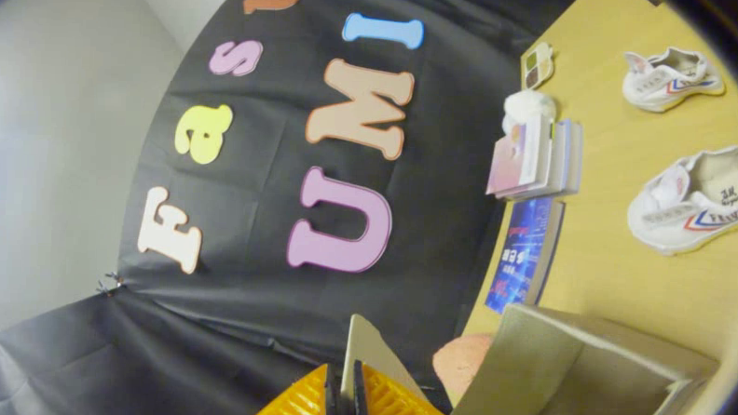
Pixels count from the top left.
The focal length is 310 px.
**Question:** how far away is pixel (126, 364) from the blue book at pixel (526, 256)
Reply in plain English.
**Answer:** Around 108.0 centimeters.

**Question:** Tell me whether pixel (239, 218) is closer to the camera than the blue book at pixel (526, 256).
**Answer:** No.

**Question:** how far away is pixel (579, 201) from the camera in this shot
Reply in plain English.
**Answer:** 48.3 centimeters or so.

**Question:** the depth at pixel (427, 275)? Reply in plain English.
**Answer:** Somewhere near 90.8 centimeters.

**Question:** What distance is pixel (126, 364) from the camera at? Reply in plain English.
**Answer:** I'd say 54.7 centimeters.

